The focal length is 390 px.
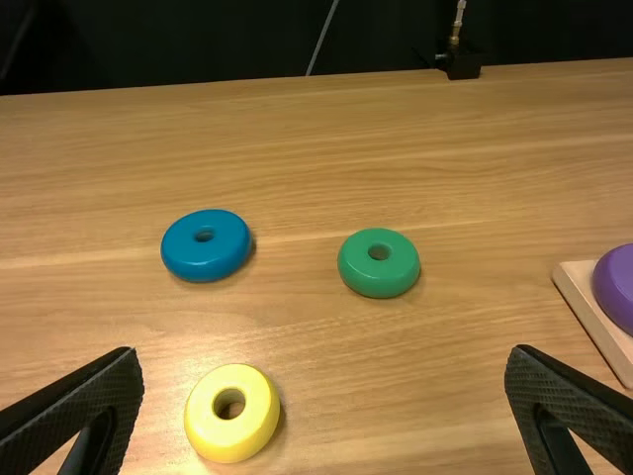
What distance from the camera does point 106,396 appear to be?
0.069 metres

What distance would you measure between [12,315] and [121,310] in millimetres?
74

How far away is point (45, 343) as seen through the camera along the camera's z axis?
243 mm

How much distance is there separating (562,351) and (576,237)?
116 millimetres

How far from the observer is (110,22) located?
0.550 m

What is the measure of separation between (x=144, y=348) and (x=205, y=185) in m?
0.176

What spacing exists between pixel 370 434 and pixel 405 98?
430 millimetres

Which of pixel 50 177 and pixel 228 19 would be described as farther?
pixel 228 19

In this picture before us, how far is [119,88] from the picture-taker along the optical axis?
1.818 ft

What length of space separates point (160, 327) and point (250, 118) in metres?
0.302

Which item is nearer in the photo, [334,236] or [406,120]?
[334,236]

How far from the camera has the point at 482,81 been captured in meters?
0.548

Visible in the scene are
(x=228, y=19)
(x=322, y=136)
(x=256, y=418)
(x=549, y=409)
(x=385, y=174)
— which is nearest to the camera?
(x=549, y=409)

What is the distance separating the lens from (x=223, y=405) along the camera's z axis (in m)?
0.202

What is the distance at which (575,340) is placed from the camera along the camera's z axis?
0.237 metres

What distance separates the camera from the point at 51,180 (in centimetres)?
38.3

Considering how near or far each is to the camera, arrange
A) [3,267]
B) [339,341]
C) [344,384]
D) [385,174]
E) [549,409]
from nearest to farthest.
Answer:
1. [549,409]
2. [344,384]
3. [339,341]
4. [3,267]
5. [385,174]

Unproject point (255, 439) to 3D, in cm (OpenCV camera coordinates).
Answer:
(-3.1, 9.7, 18.3)

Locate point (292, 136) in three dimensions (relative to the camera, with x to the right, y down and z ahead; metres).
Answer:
(-0.031, -0.113, 0.440)

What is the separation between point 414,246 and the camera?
0.303m

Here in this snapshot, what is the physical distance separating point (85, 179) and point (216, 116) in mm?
171

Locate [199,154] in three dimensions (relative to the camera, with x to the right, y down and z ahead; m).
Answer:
(-0.128, -0.086, 0.412)

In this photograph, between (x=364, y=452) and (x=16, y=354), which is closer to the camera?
(x=364, y=452)
